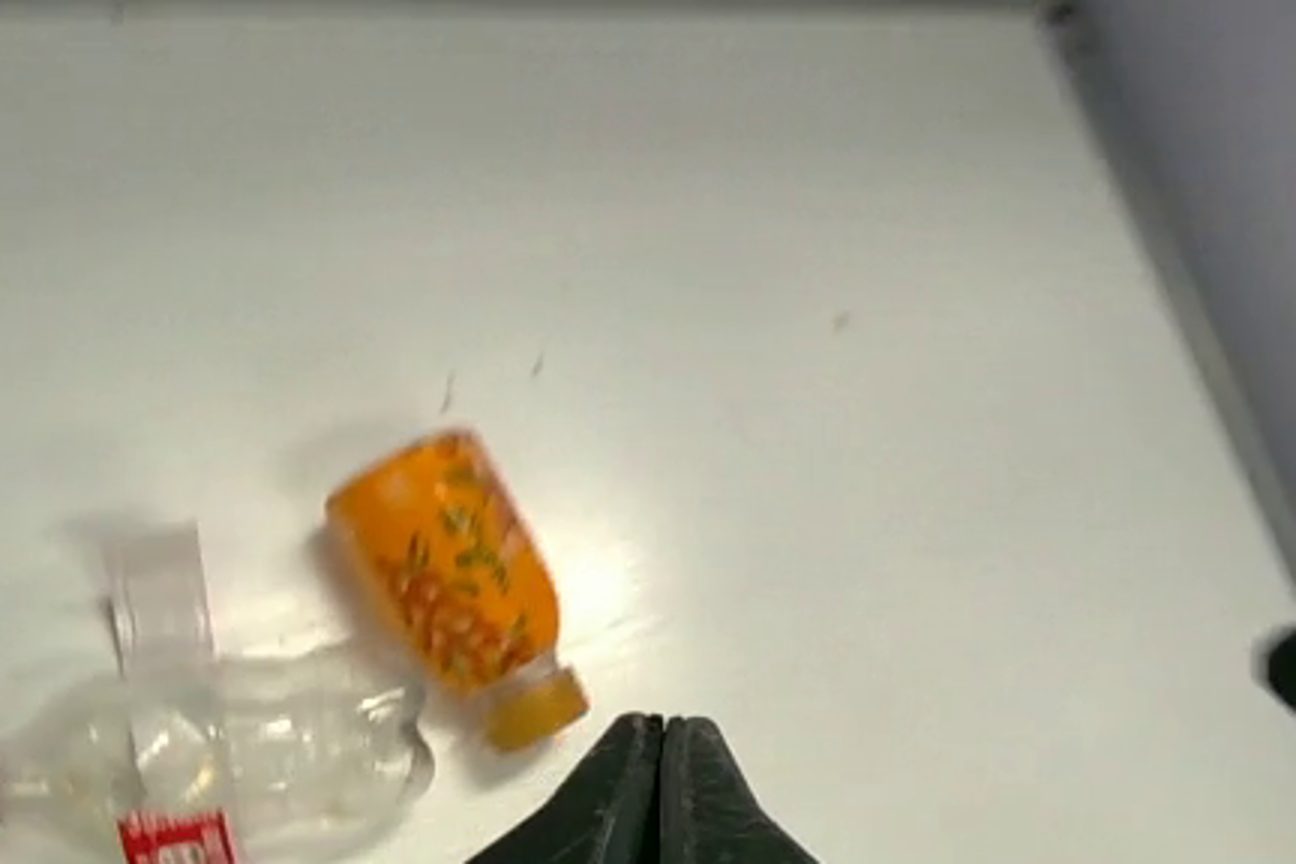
To grasp the orange-filled bottle, the gripper must open about 6 centimeters.
Of the gold cap and the red label at (169, 847), the camera is closer to the red label.
At full length, the orange-filled bottle measures close to 11 centimeters.
